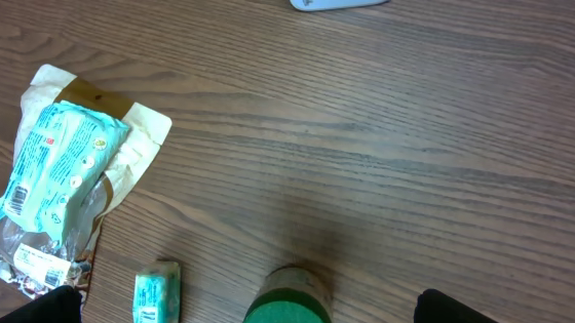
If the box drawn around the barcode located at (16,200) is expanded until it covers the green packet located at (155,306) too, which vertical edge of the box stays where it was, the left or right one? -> left
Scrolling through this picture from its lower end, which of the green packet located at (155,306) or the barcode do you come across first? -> the green packet
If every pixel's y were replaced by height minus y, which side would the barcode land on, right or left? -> left
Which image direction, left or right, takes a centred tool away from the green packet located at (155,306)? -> right
